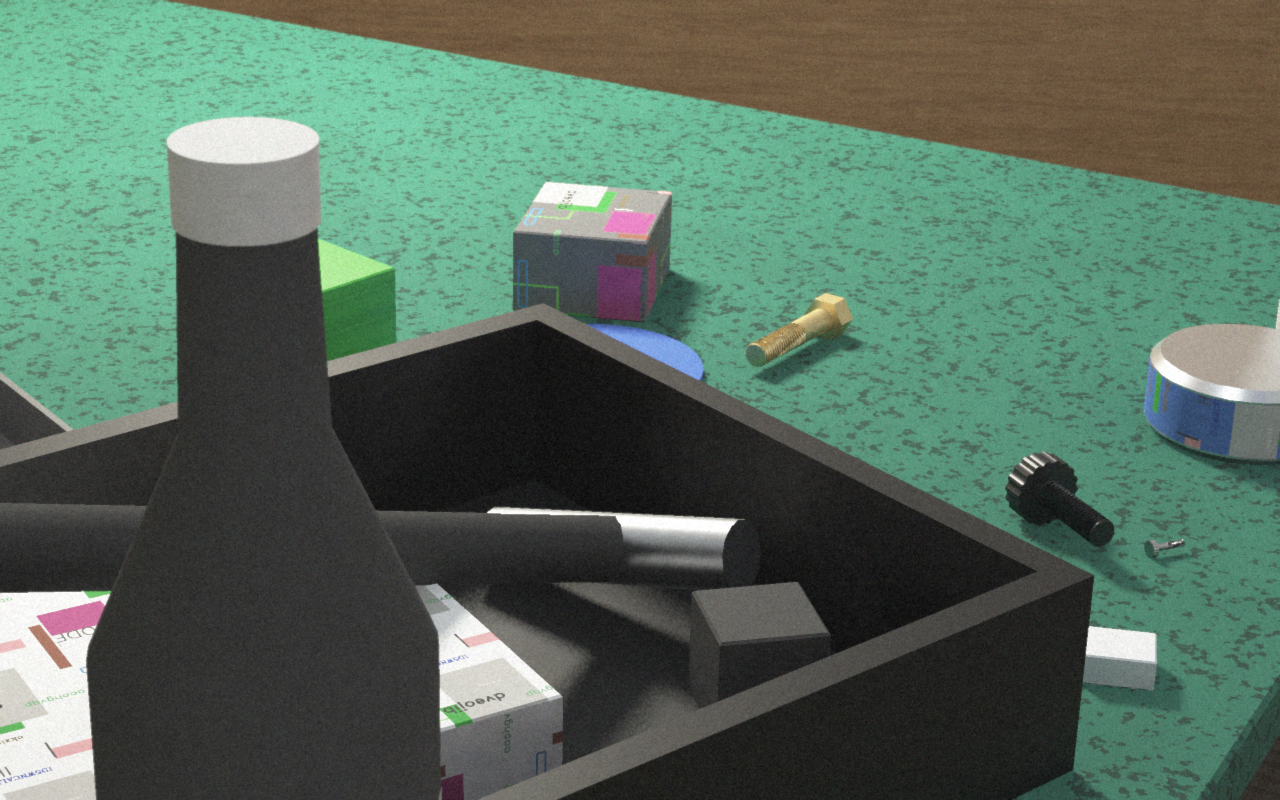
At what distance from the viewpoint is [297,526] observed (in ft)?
1.682

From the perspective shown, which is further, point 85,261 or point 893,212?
point 893,212

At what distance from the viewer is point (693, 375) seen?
1151 mm

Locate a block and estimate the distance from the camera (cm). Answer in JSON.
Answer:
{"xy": [1120, 658], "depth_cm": 90.3}

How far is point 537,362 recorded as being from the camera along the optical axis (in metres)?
1.026

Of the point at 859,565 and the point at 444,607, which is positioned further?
the point at 859,565

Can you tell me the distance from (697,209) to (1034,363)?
0.851 ft

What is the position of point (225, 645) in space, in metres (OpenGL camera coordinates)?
(-0.084, -0.050, -0.510)

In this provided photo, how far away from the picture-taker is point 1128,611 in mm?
961

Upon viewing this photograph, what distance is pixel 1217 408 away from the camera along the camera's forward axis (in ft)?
3.530

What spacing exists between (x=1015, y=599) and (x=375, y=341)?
40.7 centimetres

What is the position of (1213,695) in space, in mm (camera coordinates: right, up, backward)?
(207, -107, -904)

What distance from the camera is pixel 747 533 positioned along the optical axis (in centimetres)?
90.9

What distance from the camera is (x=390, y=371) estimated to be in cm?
97.9

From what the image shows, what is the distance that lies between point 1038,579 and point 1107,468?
0.268 metres

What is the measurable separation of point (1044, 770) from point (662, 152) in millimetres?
686

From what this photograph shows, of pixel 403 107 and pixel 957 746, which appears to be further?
pixel 403 107

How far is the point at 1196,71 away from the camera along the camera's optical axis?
3439mm
